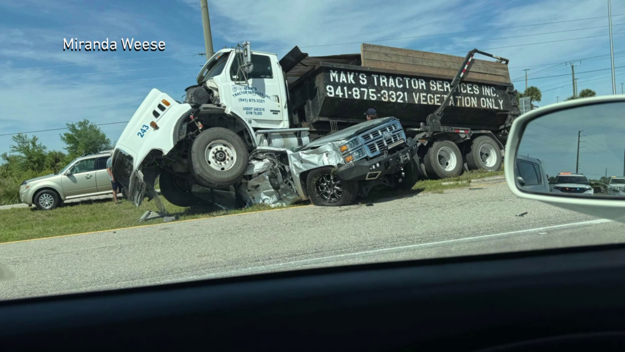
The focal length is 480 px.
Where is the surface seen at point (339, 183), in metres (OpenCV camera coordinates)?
(0.51, 0.14, 8.98)

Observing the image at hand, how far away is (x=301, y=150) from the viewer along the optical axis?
931 cm

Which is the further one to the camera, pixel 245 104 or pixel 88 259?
pixel 245 104

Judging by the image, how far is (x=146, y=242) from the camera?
7.41 metres

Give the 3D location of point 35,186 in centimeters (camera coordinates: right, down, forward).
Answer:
(-886, 32, 1533)

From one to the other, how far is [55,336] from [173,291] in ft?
1.42

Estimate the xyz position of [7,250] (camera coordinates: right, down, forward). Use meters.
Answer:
(-4.96, 1.22, 7.80)

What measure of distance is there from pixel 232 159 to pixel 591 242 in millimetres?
7762

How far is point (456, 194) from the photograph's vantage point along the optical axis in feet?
32.0

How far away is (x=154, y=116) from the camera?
9086 mm

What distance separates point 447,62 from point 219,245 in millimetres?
8781

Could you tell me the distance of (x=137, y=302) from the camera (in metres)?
1.83

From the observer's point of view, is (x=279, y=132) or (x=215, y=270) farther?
(x=279, y=132)

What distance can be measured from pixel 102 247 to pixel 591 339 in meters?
6.98

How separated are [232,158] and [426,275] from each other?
7.99 metres

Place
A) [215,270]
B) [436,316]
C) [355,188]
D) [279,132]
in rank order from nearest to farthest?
[436,316], [215,270], [355,188], [279,132]

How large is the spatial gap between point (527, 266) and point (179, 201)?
10.0 meters

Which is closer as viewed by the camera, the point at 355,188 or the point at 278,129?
the point at 355,188

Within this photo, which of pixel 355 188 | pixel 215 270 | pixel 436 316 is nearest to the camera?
pixel 436 316

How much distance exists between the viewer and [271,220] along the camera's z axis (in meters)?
8.41

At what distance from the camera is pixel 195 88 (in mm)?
9992

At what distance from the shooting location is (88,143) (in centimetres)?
4106

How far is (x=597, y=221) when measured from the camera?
4656mm
